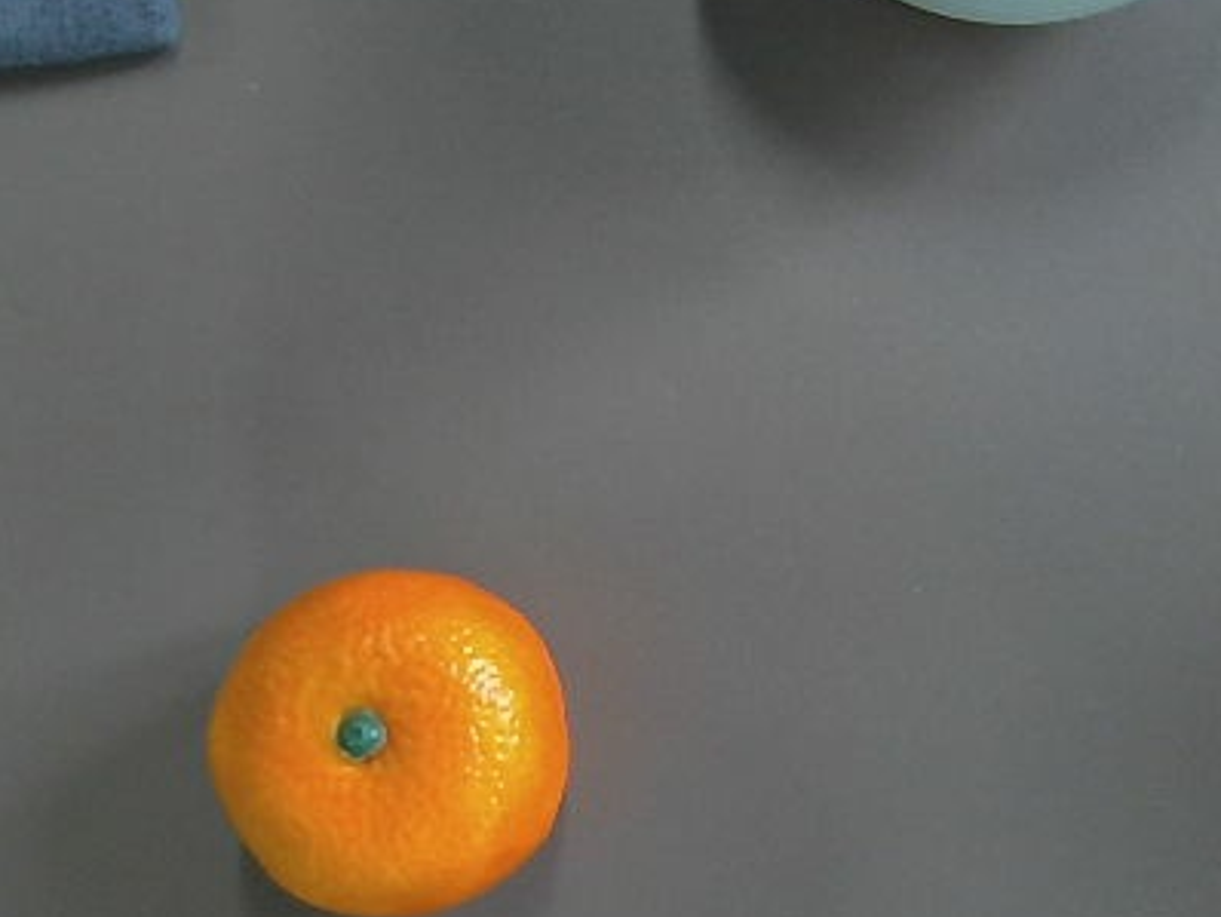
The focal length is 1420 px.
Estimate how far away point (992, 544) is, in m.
0.32
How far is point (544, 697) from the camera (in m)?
0.29
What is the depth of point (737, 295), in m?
0.34
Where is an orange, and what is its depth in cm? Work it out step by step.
Position in the image: (388, 734)
Edge pixels: (210, 743), (566, 743)
Apparent span = 566 - 210 = 356 px
True span: about 7.0 cm
Distance from the camera = focal length * true span / apparent span = 1420 * 7.0 / 356 = 27.9 cm
